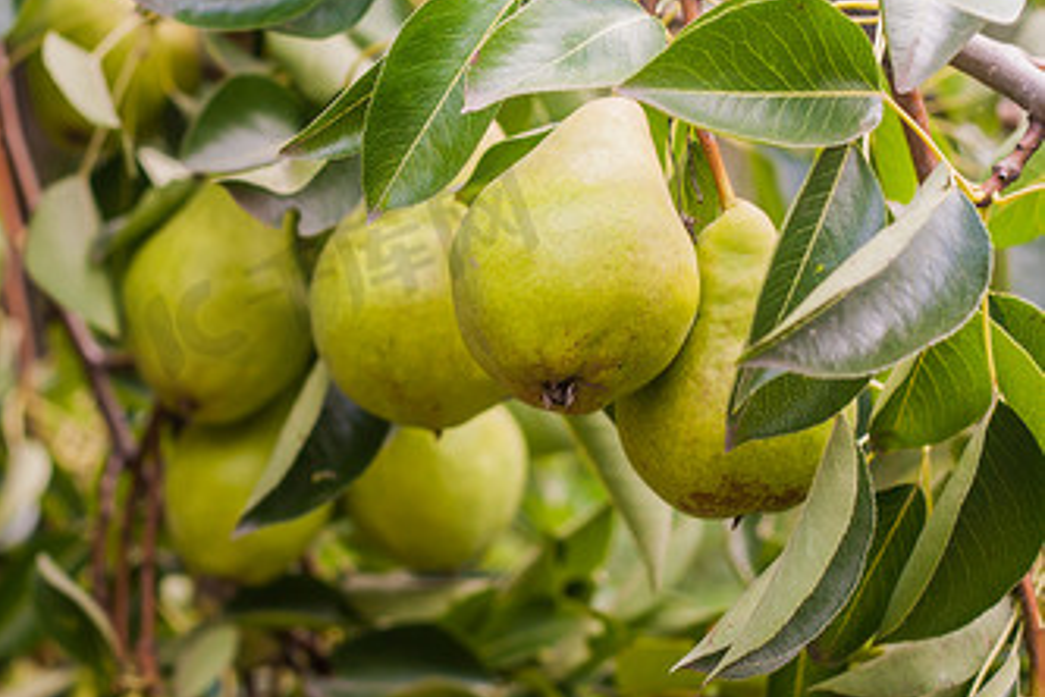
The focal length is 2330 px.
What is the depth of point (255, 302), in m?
0.86
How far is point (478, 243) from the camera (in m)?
0.66
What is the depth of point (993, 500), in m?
0.67
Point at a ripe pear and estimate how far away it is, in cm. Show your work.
Location: (575, 265)
Edges: (550, 409), (607, 98)
Size in the image = √((607 - 550)² + (409 - 98)²) = 316 px
Real size ≈ 8.8 cm
Depth = focal length × real size / size in the image = 2330 × 8.8 / 316 = 64.9 cm
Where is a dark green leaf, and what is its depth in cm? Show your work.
Location: (770, 70)
Edges: (629, 80), (877, 73)
Size in the image = √((877 - 629)² + (80 - 73)²) = 248 px
Real size ≈ 6.8 cm
Depth = focal length × real size / size in the image = 2330 × 6.8 / 248 = 63.9 cm
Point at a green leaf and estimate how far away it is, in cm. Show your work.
Location: (795, 277)
Edges: (767, 434), (848, 145)
Size in the image = √((848 - 767)² + (434 - 145)²) = 300 px
Real size ≈ 8.1 cm
Depth = focal length × real size / size in the image = 2330 × 8.1 / 300 = 62.9 cm
